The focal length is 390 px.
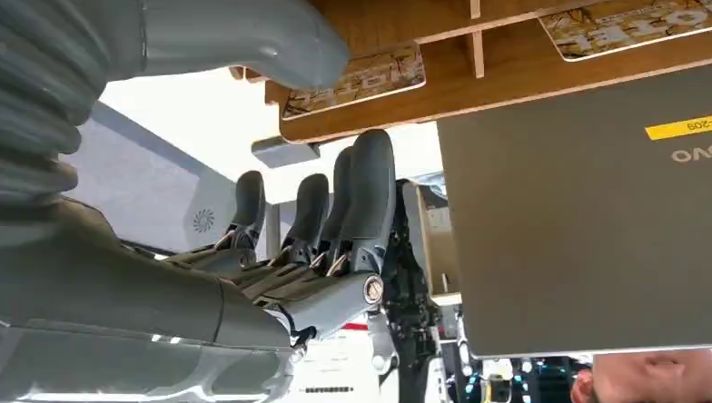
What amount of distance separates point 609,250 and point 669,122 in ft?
0.366

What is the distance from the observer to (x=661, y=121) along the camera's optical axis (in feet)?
0.912

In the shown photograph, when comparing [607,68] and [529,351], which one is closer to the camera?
[607,68]

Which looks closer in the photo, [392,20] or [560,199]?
[392,20]

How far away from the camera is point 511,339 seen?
23.2cm

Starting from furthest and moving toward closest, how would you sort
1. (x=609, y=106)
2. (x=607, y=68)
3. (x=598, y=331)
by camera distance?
(x=609, y=106)
(x=598, y=331)
(x=607, y=68)

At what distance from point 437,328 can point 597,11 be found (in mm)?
2303

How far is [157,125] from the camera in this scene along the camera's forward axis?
1.327 ft

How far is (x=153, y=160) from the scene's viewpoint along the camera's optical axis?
2.151m

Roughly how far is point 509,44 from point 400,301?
202.7 centimetres

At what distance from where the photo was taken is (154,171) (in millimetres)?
2278

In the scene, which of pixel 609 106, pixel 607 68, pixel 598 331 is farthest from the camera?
pixel 609 106

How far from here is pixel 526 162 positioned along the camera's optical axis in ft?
0.967

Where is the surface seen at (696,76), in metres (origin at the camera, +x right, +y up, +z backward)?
(0.249, 0.092, -0.291)

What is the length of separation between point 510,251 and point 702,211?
111 mm

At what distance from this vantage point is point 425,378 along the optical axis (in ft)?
6.479

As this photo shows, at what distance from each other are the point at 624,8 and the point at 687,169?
174mm

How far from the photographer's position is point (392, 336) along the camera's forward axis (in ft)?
6.409

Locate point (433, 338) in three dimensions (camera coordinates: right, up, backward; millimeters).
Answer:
(428, -758, -2184)

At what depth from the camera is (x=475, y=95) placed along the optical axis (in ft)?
0.546

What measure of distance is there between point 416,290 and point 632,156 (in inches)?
78.73

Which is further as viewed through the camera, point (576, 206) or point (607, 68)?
point (576, 206)

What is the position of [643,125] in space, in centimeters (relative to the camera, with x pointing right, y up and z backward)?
(20.3, 5.4, -28.0)
